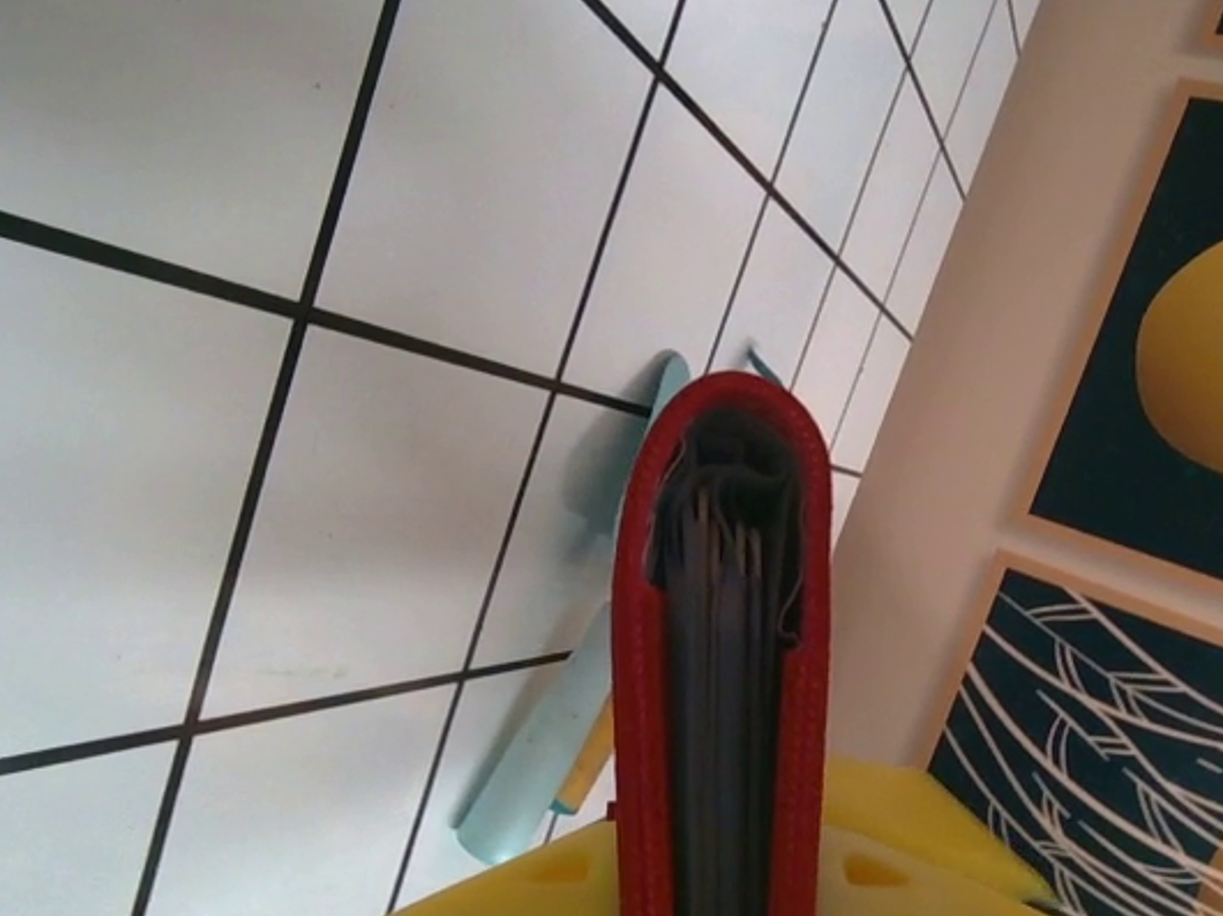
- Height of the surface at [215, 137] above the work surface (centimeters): 0
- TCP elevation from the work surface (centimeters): 14
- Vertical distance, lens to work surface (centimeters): 17
